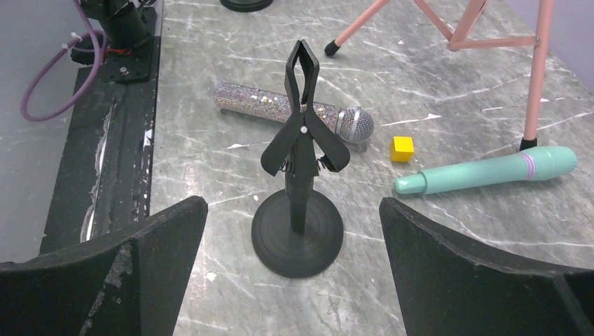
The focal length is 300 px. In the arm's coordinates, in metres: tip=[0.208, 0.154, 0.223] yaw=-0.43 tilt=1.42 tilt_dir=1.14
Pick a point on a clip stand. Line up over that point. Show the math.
Clip stand: pixel (298, 229)
Going straight down, the gripper lands at: (294, 287)
Gap right in the picture ~ 0.004 m
Gap up in the picture ~ 0.059 m
Picture right, in the arm's axes = (cos(yaw), sin(yaw)) = (cos(-0.43), sin(-0.43)) = (0.909, -0.417)
Picture up, in the arm's axes = (-sin(yaw), cos(yaw)) = (0.417, 0.909)
Move = gap right * picture right + gap up * picture up = 0.004 * (0.909, -0.417) + 0.059 * (0.417, 0.909) = (0.028, 0.052) m
New position = tip + move = (0.208, 0.154) + (0.028, 0.052) = (0.236, 0.206) m
Distance to move = sqrt(0.028**2 + 0.052**2) = 0.059 m
Lined up already (within 0.02 m)? 0.059 >= 0.02, so no
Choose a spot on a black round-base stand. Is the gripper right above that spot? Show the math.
Black round-base stand: pixel (295, 255)
Going straight down, the gripper lands at: (294, 287)
Gap right in the picture ~ 0.002 m
Gap up in the picture ~ 0.034 m
Picture right, in the arm's axes = (cos(yaw), sin(yaw)) = (cos(-0.43), sin(-0.43)) = (0.909, -0.417)
Picture up, in the arm's axes = (-sin(yaw), cos(yaw)) = (0.417, 0.909)
Move = gap right * picture right + gap up * picture up = 0.002 * (0.909, -0.417) + 0.034 * (0.417, 0.909) = (0.016, 0.030) m
New position = tip + move = (0.208, 0.154) + (0.016, 0.030) = (0.224, 0.184) m
Distance to move = sqrt(0.016**2 + 0.030**2) = 0.034 m
Lined up (within 0.02 m)? 0.034 >= 0.02, so no
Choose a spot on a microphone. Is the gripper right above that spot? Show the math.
Microphone: pixel (543, 162)
Going straight down, the gripper lands at: (294, 287)
Gap right in the picture ~ 0.313 m
Gap up in the picture ~ 0.145 m
Picture right, in the arm's axes = (cos(yaw), sin(yaw)) = (cos(-0.43), sin(-0.43)) = (0.909, -0.417)
Picture up, in the arm's axes = (-sin(yaw), cos(yaw)) = (0.417, 0.909)
Move = gap right * picture right + gap up * picture up = 0.313 * (0.909, -0.417) + 0.145 * (0.417, 0.909) = (0.345, 0.001) m
New position = tip + move = (0.208, 0.154) + (0.345, 0.001) = (0.553, 0.155) m
Distance to move = sqrt(0.345**2 + 0.001**2) = 0.345 m
Lined up (within 0.02 m)? 0.345 >= 0.02, so no
